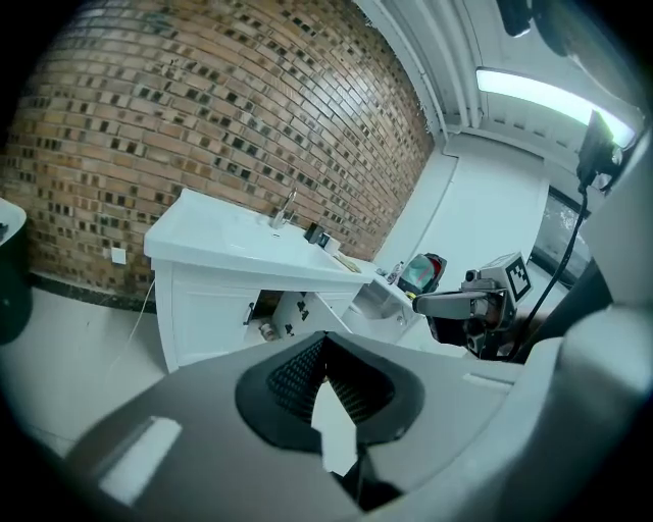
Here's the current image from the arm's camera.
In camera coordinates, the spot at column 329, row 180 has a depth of 957 mm.
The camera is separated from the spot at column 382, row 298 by 1444 mm.
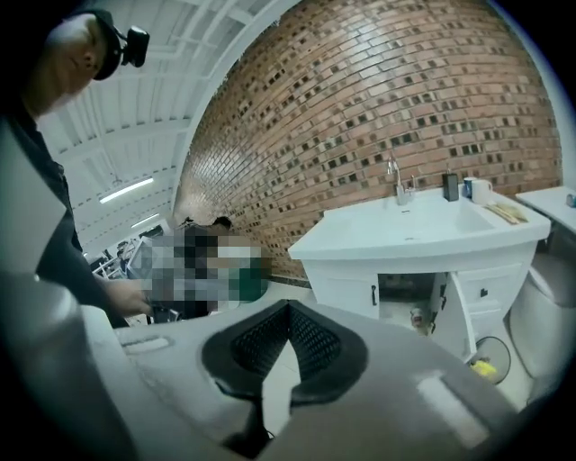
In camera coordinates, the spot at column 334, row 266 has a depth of 553 mm.
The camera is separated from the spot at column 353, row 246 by 438 mm.
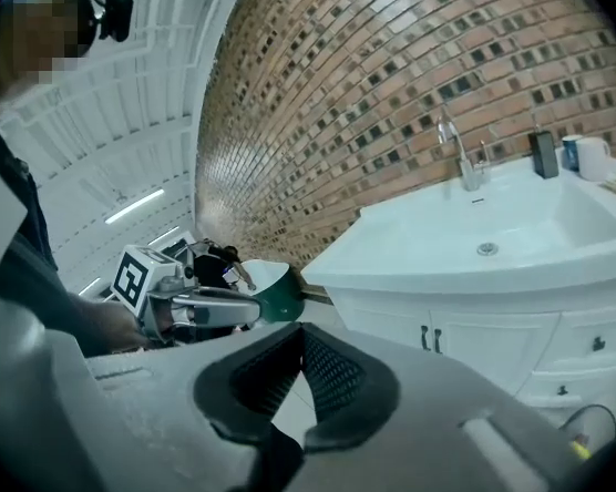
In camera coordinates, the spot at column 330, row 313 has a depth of 1590 mm.
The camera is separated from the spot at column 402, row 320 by 415 mm.
